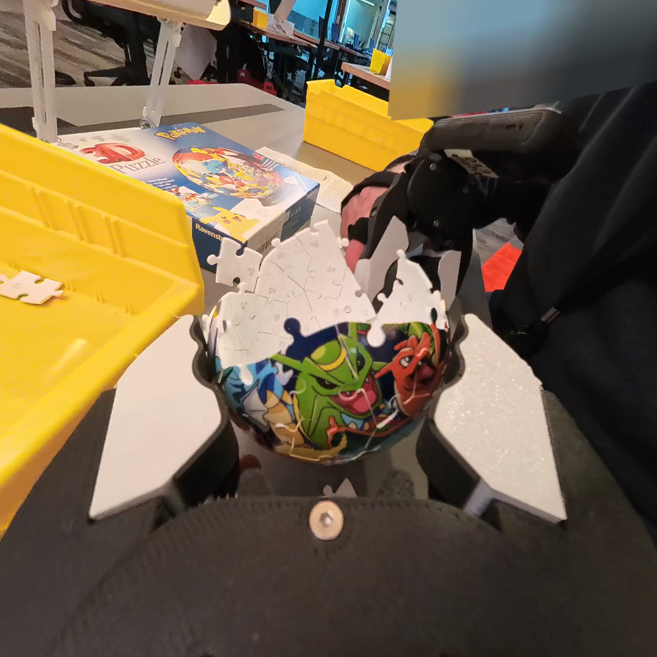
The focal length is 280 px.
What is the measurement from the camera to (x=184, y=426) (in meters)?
0.070

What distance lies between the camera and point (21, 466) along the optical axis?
0.102 metres

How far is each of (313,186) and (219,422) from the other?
0.355 meters

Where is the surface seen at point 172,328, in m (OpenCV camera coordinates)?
(-0.060, 0.000, 0.107)

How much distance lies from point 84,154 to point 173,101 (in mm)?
460

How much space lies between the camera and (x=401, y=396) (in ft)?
0.345

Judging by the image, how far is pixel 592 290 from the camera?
23.5 cm

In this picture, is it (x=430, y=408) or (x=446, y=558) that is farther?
(x=430, y=408)

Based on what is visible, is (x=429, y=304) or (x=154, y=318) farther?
(x=154, y=318)

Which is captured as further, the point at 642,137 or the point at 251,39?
the point at 251,39

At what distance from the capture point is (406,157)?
30.4 cm

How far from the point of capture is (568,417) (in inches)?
2.83

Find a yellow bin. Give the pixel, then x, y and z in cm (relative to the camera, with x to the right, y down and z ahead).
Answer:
[88,284], at (-17.6, -3.2, 20.2)

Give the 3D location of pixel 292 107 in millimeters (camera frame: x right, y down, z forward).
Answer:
(-107, -658, 826)

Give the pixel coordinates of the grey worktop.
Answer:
(284, 124)

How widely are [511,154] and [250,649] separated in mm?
224

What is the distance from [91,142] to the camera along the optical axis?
261 mm

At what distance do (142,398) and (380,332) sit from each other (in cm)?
7.6

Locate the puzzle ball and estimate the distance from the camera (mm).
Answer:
(330, 384), 98 mm

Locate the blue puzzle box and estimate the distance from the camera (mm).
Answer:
(220,188), 281 mm

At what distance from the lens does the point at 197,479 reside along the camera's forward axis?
64mm
